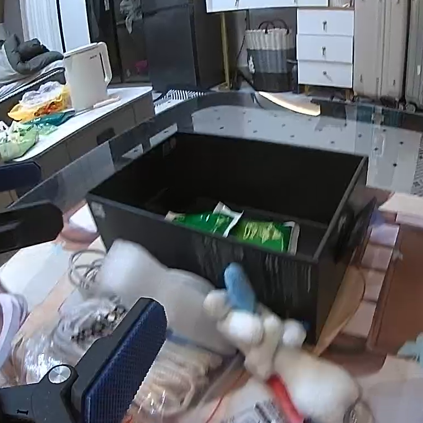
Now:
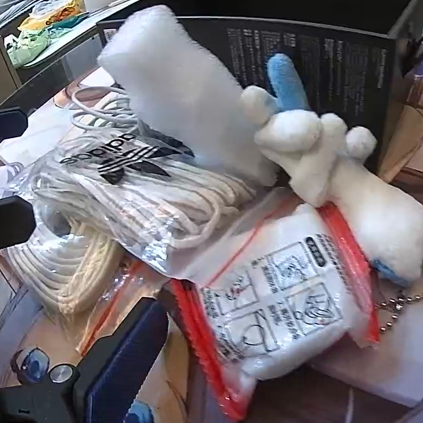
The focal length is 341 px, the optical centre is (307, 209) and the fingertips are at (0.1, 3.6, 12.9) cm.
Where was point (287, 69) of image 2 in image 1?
[238, 278]
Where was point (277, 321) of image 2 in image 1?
out of view
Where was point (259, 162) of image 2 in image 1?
[221, 341]
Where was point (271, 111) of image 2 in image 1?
[228, 308]
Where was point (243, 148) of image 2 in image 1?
[209, 334]
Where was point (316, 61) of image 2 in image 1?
[259, 268]
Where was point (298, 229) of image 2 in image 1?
[251, 397]
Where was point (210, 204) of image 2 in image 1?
[187, 383]
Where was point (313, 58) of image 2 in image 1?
[258, 267]
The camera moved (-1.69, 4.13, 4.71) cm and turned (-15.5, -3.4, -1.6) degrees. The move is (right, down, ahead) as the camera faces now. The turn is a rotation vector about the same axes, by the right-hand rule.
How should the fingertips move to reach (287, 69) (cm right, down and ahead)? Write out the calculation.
Same point in image 1: (238, 278)
Lens distortion: too large to triangulate
Estimated depth: about 12.0 cm
Right of the camera: about -0.8 cm
Down from the camera: about -5.2 cm
From the fingertips = (right, down, depth) - fingertips = (-0.8, -5.2, 12.0) - (0.1, 3.6, 12.9) = (-0.9, -8.8, -0.9) cm
Between the fingers? no
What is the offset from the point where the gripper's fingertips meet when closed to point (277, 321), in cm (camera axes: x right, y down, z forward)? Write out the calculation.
Same point in image 1: out of view, so can't triangulate
Estimated depth: about 9.3 cm
Right of the camera: about -0.9 cm
Down from the camera: about 3.2 cm
From the fingertips = (right, down, depth) - fingertips = (-0.9, 3.2, 9.3) - (0.1, 3.6, 12.9) = (-1.0, -0.4, -3.6) cm
Between the fingers? maybe
